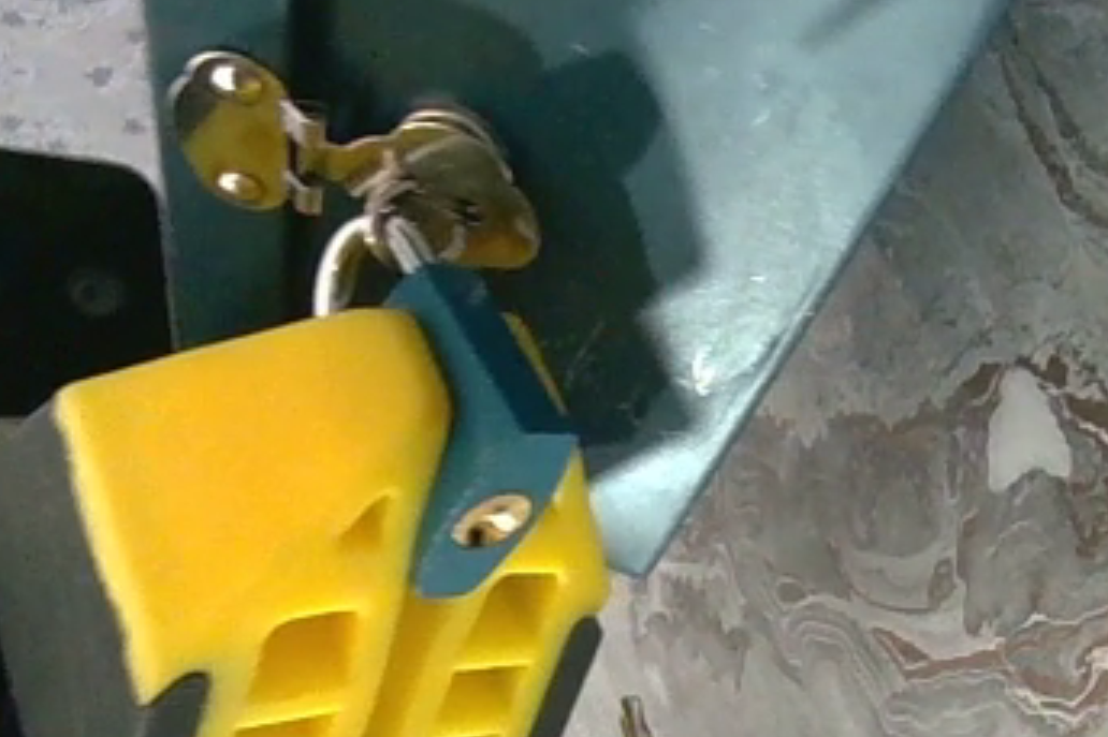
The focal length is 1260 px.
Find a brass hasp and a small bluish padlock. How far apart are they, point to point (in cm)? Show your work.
Brass hasp: at (442, 201), depth ~ 13.2 cm
Small bluish padlock: at (471, 445), depth ~ 11.7 cm
Gap in the image plane ~ 2.7 cm
Depth gap = 13.2 - 11.7 = 1.5 cm
Distance = sqrt(gap in the image plane**2 + depth gap**2) = sqrt(2.7**2 + 1.5**2) = 3.1 cm
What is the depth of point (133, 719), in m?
0.115
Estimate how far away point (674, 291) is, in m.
0.142
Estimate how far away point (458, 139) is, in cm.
12.9
